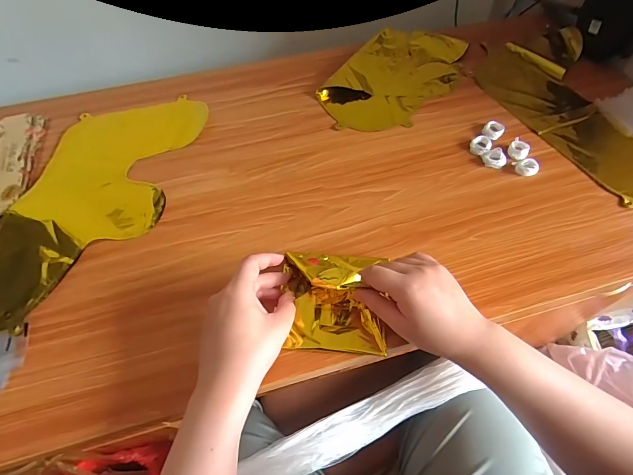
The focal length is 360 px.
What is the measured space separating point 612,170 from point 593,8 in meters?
0.29

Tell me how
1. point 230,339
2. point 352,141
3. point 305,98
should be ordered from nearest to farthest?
point 230,339
point 352,141
point 305,98

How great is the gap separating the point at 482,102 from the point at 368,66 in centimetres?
20.2

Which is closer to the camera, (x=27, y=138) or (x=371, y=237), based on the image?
(x=371, y=237)

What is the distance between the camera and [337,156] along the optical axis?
51.9 centimetres

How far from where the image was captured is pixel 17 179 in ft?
1.75

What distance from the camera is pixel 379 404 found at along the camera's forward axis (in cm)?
54.5

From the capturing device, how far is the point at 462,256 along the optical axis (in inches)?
16.54

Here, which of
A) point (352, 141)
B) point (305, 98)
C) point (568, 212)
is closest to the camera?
point (568, 212)

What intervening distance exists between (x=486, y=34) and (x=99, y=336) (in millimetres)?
770

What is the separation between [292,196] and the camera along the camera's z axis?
19.27 inches

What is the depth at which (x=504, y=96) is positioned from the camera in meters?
0.55

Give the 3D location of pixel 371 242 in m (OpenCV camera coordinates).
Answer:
(0.070, 0.007, 0.439)

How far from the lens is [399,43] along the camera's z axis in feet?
2.12

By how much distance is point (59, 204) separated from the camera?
499 mm

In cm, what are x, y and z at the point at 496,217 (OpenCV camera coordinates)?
(23.1, -2.6, 43.6)

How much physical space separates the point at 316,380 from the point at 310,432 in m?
0.11

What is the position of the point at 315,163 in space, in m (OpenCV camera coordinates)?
(0.001, -0.106, 0.516)

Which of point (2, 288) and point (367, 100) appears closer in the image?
point (2, 288)

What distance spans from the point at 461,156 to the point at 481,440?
1.316ft

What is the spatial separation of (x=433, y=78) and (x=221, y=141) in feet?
1.22

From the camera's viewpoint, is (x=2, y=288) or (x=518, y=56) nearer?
(x=2, y=288)

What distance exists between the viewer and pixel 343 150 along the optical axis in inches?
20.62
